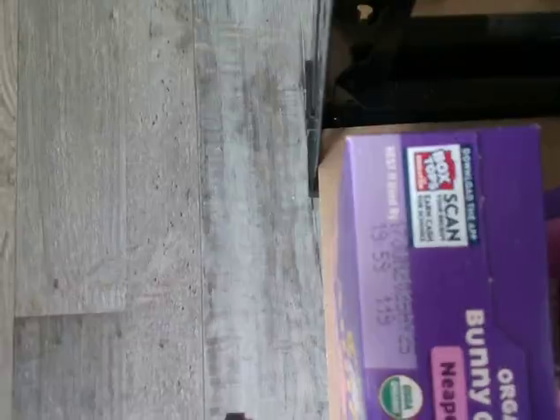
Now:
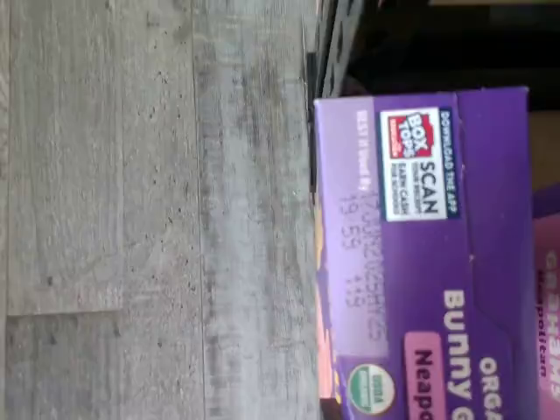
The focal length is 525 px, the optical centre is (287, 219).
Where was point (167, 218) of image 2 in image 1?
[169, 222]
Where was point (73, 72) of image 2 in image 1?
[79, 81]
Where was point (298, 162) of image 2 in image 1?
[297, 167]
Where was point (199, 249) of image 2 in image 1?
[199, 253]
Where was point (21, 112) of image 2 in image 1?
[29, 120]
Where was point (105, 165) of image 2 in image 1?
[109, 171]
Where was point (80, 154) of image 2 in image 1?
[86, 160]
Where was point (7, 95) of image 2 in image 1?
[15, 104]
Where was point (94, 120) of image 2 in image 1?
[99, 127]
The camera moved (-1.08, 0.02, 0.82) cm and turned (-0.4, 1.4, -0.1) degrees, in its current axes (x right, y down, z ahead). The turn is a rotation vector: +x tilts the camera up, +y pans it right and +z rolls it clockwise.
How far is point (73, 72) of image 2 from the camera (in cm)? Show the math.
In image 1: (79, 81)
Lens distortion: small
Corrected for the turn = (79, 81) rotated by (0.4, -1.4, 0.1) degrees = (64, 75)
Parallax in x = 64 − 73 = -9 px, too small to triangulate
Estimated depth ≈ 41.1 cm
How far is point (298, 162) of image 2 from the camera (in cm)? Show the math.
In image 1: (297, 167)
Lens distortion: small
Corrected for the turn = (297, 167) rotated by (0.4, -1.4, 0.1) degrees = (284, 163)
Parallax in x = 284 − 298 = -14 px
Pixels from centre = 284 − 287 = -3 px
Depth = (focal length × move right − pixels from centre × move ahead) ÷ parallax = (525 × (-1.08) − (-3) × 0.82) ÷ (-14) = (-567 − (-2.46)) ÷ (-14) = -564.54 ÷ (-14) = 40.3 cm
